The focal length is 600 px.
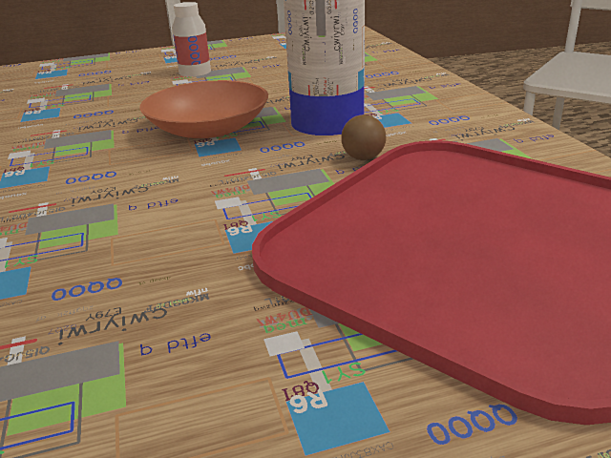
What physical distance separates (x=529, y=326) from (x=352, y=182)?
0.200 meters

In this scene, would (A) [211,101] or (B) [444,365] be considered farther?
(A) [211,101]

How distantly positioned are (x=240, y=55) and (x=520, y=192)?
531 mm

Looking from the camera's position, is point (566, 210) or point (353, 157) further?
point (353, 157)

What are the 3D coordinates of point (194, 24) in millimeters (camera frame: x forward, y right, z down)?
(760, -141, -260)

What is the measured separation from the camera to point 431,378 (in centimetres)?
30.4

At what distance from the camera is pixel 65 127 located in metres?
0.646

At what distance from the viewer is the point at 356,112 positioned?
1.937 ft

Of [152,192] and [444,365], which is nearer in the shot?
[444,365]

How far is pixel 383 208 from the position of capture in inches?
17.79

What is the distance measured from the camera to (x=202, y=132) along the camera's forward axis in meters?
0.568

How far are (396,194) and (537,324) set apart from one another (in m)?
0.171

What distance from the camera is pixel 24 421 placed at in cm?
29.2

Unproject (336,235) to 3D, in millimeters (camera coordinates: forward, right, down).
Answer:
(422, 22, 4)

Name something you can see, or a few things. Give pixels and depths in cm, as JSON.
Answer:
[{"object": "bottle", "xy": [190, 40], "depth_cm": 76.5}, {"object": "ball", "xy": [363, 137], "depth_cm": 51.0}, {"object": "bowl", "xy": [204, 107], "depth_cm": 65.6}]

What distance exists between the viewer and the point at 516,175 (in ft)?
1.605

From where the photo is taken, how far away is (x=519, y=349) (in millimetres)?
314

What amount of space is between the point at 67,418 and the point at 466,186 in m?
0.331
